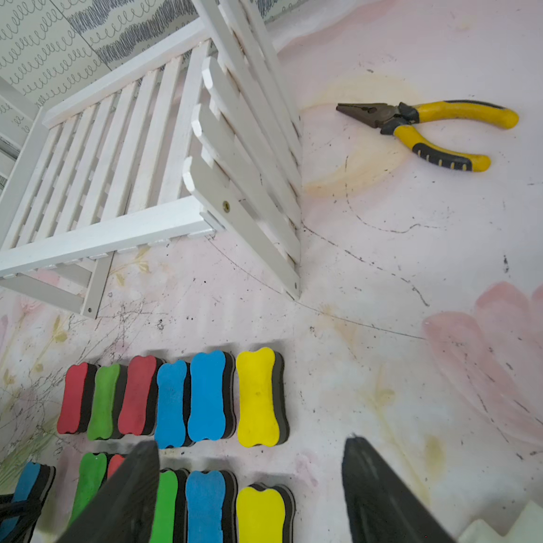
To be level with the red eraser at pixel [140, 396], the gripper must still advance 17.0 centimeters.
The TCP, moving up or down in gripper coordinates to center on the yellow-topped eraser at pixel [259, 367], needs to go 9.4 centimeters down.
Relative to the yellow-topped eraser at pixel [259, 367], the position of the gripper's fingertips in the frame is lower.
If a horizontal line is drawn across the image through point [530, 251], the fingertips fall below it.
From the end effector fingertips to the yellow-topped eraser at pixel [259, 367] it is 17.1 centimeters.
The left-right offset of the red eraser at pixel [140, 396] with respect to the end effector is 10.9 centimeters left.
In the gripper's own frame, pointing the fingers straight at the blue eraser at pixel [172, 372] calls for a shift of 7.5 centimeters left and 12.9 centimeters down.
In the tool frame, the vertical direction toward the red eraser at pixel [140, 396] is down.
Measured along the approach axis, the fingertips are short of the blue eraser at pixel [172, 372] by 17.3 centimeters.
